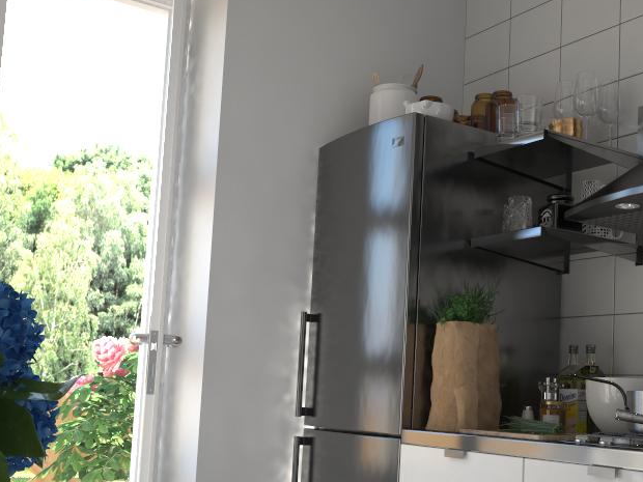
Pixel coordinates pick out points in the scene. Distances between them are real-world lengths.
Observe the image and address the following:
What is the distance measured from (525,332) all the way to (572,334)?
17 centimetres

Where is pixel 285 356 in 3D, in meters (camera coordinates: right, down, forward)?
(-0.12, 0.40, 3.16)

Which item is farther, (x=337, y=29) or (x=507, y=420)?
(x=337, y=29)

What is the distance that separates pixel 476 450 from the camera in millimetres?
2374

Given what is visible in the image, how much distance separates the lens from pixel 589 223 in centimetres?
267

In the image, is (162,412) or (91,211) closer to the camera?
(162,412)

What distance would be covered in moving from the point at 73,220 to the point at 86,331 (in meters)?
1.43

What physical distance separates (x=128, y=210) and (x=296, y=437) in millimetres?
9538

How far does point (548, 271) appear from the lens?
3.05 m

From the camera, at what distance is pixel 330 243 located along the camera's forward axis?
312 cm

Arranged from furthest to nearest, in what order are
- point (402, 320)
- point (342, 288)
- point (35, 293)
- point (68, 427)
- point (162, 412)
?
1. point (35, 293)
2. point (68, 427)
3. point (162, 412)
4. point (342, 288)
5. point (402, 320)

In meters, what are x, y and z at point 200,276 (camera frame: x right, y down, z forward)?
(-0.40, 0.12, 3.11)

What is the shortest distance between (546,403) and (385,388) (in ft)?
1.58

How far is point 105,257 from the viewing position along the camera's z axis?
12080 millimetres

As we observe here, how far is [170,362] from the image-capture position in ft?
10.6

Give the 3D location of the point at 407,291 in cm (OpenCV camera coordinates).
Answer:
(26, 15, 274)

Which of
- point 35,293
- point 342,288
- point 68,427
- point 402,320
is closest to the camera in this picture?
point 402,320

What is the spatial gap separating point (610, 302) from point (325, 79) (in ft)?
4.23

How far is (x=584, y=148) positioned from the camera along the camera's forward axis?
108 inches

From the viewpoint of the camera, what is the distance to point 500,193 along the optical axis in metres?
2.98

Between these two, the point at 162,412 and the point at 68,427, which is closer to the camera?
the point at 162,412

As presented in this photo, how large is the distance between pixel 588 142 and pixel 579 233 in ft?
0.93

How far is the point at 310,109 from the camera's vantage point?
3.32 metres
